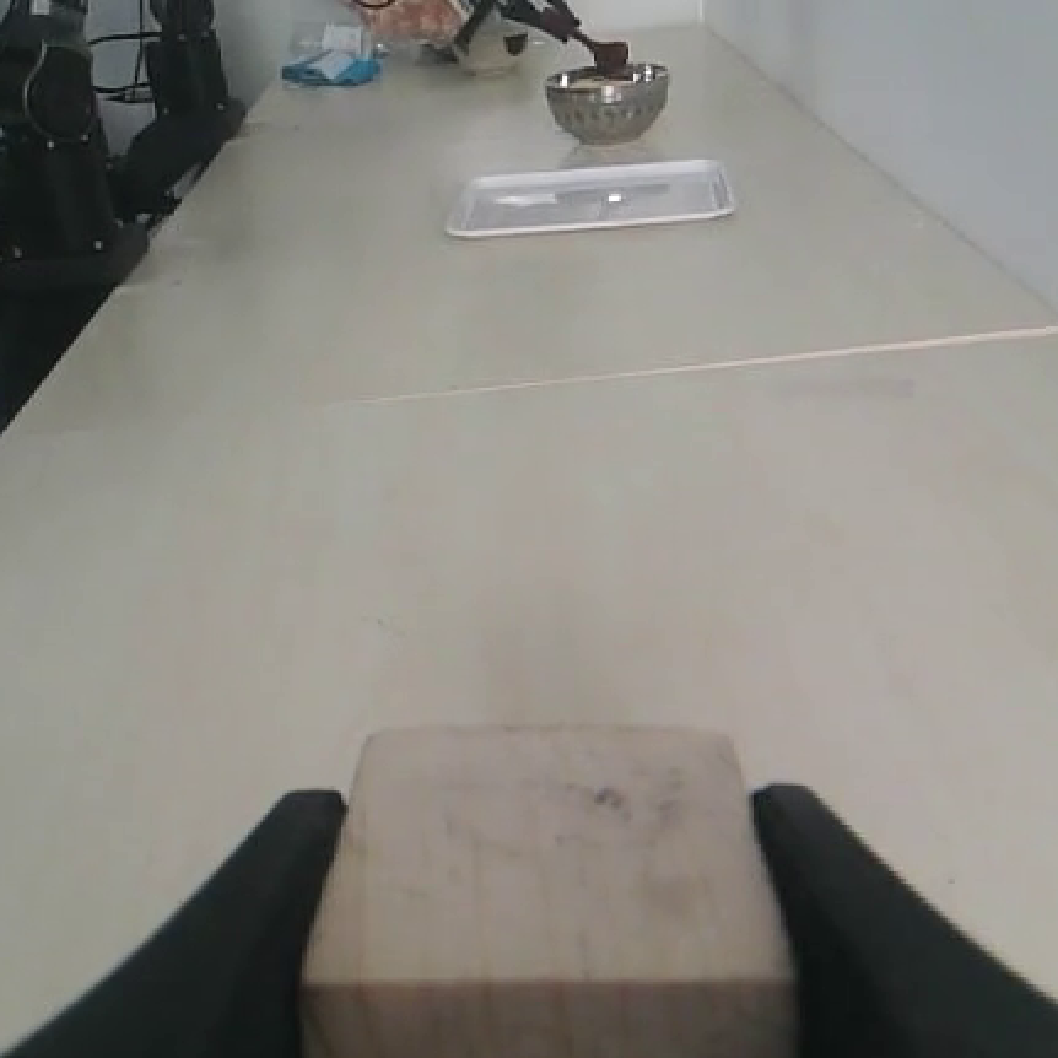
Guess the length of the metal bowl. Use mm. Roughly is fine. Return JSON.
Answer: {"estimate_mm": 126}
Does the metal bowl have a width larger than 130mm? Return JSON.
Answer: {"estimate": false}
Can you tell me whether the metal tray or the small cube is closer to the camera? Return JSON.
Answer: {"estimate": "small cube"}
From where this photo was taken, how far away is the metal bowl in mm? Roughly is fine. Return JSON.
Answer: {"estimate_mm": 1301}
